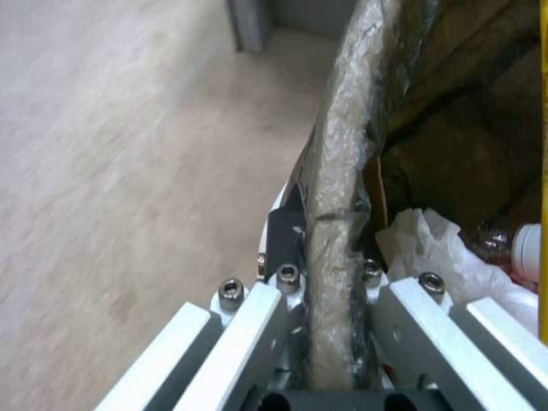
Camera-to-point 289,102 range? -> Approximately 23.5 inches.
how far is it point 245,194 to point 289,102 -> Roughly 7.6 inches.
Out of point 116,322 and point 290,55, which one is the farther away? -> That's point 290,55.
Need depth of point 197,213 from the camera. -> Maybe 19.9 inches.
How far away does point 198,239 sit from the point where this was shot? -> Somewhere near 19.1 inches.
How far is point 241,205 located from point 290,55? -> The distance is about 12.9 inches.
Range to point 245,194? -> Point 245,194 sits about 20.1 inches away.
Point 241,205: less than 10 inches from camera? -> No.
